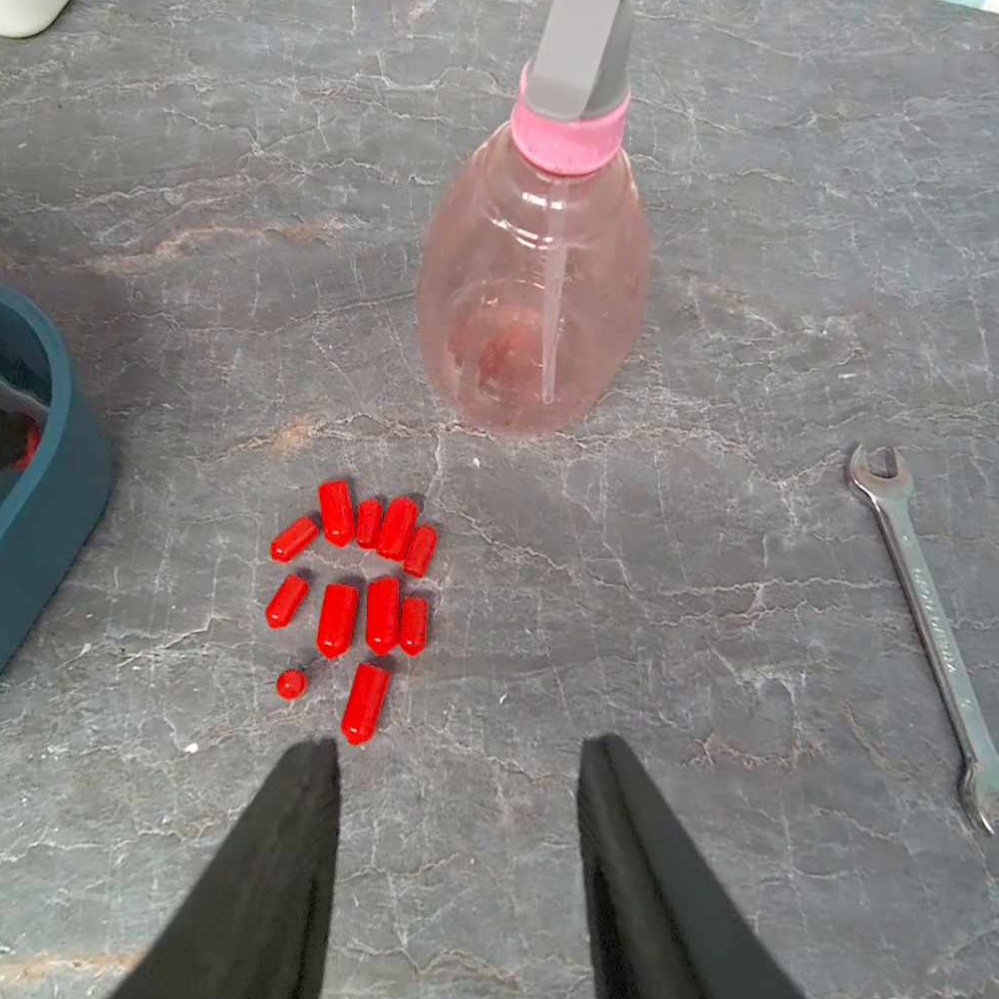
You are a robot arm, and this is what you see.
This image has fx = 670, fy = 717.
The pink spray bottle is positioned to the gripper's right.
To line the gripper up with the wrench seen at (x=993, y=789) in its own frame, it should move 18.7 cm right and 12.8 cm down.
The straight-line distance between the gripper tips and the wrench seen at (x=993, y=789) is 24.5 cm.
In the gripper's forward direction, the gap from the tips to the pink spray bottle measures 14.3 cm.
